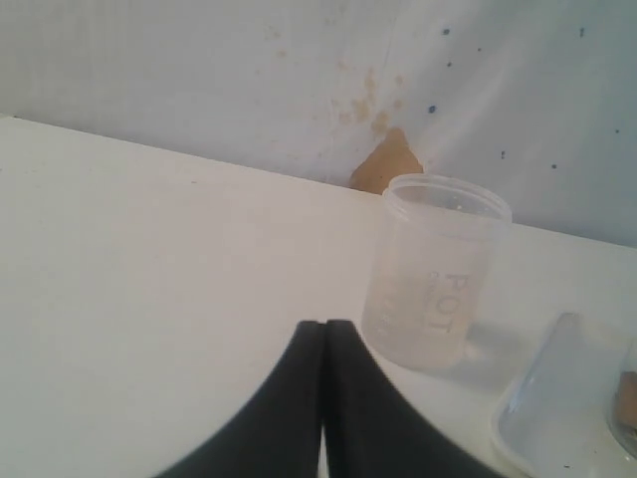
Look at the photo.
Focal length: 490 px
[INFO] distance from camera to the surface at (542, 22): 24 in
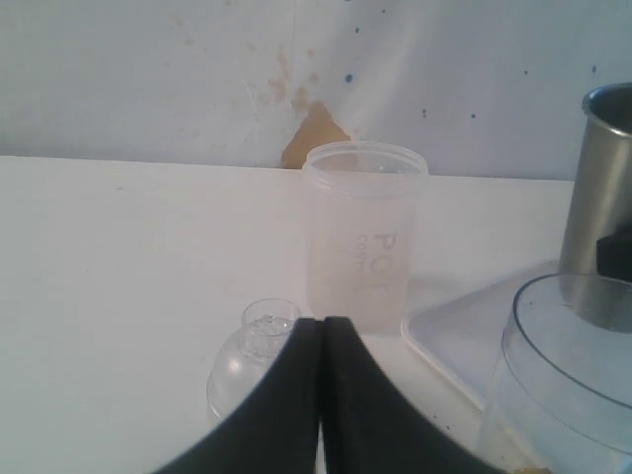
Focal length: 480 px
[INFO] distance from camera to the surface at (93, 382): 14 in
